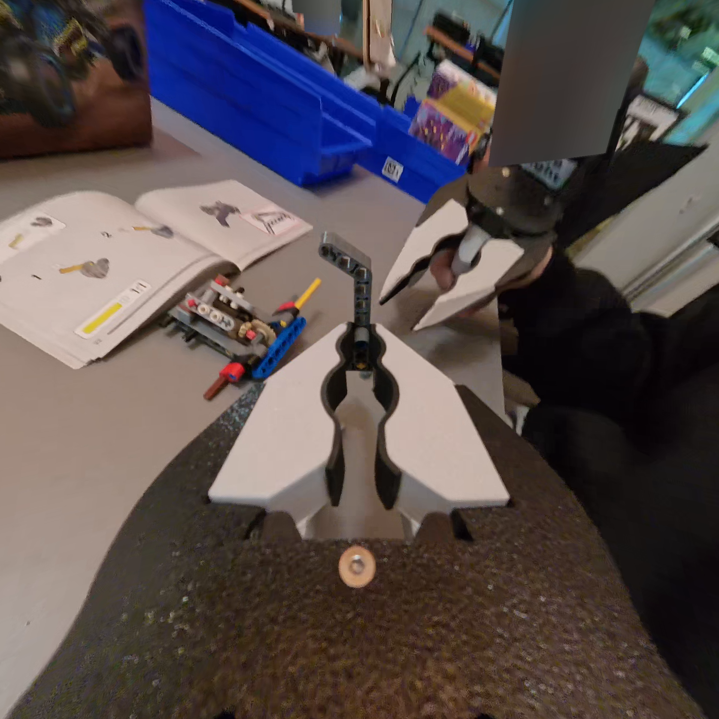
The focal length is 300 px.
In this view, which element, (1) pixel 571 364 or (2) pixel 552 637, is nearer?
(2) pixel 552 637

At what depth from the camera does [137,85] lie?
0.278 meters

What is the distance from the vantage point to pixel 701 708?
5.59 inches

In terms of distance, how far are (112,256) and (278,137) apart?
0.287 meters

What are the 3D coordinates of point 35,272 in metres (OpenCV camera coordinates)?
(-0.183, -0.049, 0.171)

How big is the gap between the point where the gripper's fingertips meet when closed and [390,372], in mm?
56

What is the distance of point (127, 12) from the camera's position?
24.3 centimetres

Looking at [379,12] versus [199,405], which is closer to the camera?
[199,405]

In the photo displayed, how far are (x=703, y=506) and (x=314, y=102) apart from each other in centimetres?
47.9

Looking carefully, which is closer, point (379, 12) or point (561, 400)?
point (561, 400)

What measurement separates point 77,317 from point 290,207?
265 millimetres

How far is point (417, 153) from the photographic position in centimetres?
61.3

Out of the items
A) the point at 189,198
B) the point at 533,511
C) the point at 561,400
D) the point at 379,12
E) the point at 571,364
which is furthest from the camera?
the point at 379,12

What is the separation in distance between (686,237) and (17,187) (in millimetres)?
4542

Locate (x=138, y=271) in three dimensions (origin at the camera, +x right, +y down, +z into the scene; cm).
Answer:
(-13.9, -5.5, 18.9)

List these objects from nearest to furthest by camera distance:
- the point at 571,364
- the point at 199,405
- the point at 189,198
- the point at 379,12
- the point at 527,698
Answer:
the point at 527,698, the point at 199,405, the point at 189,198, the point at 571,364, the point at 379,12

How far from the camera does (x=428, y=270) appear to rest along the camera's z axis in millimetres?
401

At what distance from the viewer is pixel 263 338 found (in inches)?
8.11

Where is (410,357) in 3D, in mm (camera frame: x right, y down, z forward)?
(19, -1, 110)

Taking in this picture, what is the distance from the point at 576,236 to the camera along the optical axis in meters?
0.941

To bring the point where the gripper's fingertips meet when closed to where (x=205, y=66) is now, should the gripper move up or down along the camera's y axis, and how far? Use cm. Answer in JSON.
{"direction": "up", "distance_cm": 33.0}

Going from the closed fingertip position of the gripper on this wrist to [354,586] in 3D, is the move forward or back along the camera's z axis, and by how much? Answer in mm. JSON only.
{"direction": "back", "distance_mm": 104}

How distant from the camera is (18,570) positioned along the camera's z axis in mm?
107

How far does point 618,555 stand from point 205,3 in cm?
78.5

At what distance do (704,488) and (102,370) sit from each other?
1.186 ft

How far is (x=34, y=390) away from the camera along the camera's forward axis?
0.143m

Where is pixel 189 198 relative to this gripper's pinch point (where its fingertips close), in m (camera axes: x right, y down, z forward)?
(-0.159, -0.136, 0.130)
